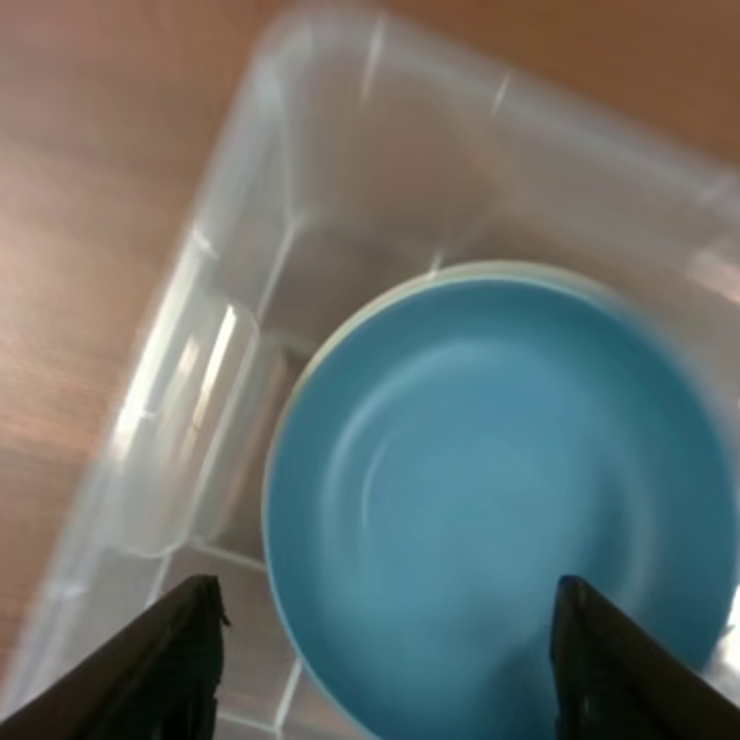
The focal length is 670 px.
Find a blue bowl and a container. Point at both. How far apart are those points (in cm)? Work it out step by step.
Blue bowl: pixel (502, 459), depth ≈ 32.6 cm
Container: pixel (412, 163), depth ≈ 26.2 cm
Gap across the image ≈ 13.3 cm
Depth gap = 32.6 - 26.2 = 6.4 cm
Total distance = sqrt(gap across the image^2 + depth gap^2) = sqrt(13.3^2 + 6.4^2) = 14.8 cm
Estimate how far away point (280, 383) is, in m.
0.334
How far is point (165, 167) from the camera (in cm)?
33.7
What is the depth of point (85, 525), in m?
0.189
